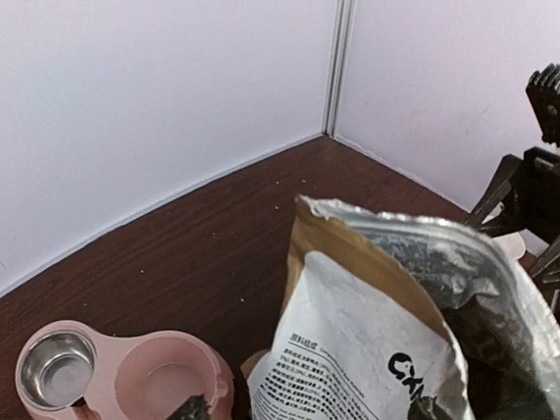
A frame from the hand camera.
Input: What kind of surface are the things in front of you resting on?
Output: A dark brown, wood-look surface
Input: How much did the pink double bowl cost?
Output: I can't tell its price from the photo.
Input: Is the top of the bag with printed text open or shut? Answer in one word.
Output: Open
Input: Is the target, the pink feeder at (215, 384), left or right of where the fingers are?
Output: left
Input: fingertips to the pink feeder at (215, 384), forward component along the gripper's axis only (metres)? Just the number.
Output: 0.181
